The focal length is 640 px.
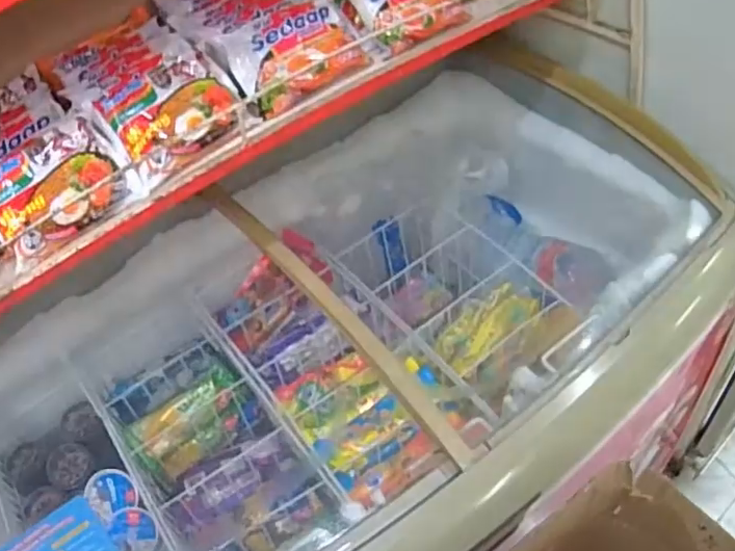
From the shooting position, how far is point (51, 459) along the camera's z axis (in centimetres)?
86.4

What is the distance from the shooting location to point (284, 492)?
78.2 centimetres

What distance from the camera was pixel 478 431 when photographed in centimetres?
64.0

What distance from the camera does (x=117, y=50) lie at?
0.674 m

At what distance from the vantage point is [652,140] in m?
0.859

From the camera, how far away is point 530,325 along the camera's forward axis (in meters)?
0.909

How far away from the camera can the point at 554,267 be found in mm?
908

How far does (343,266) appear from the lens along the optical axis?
39.35 inches
